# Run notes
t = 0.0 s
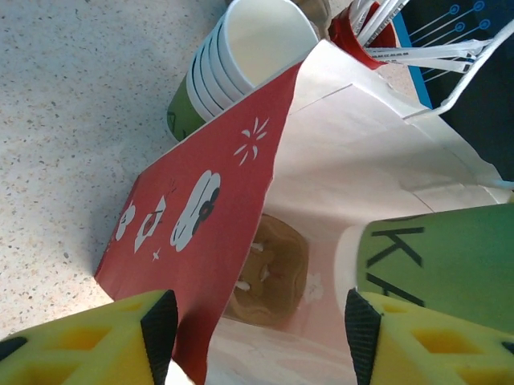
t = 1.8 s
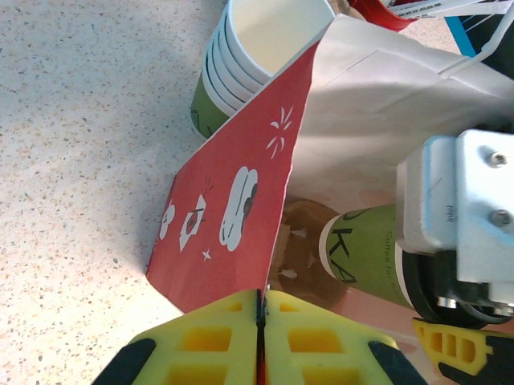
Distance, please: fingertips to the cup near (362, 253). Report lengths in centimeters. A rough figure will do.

14 centimetres from the fingertips.

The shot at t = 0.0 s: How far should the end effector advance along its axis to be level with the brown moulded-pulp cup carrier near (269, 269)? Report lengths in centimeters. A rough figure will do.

I'd say 22 centimetres.

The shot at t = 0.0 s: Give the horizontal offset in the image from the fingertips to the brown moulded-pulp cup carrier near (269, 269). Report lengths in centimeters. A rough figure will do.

1 centimetre to the right, approximately.

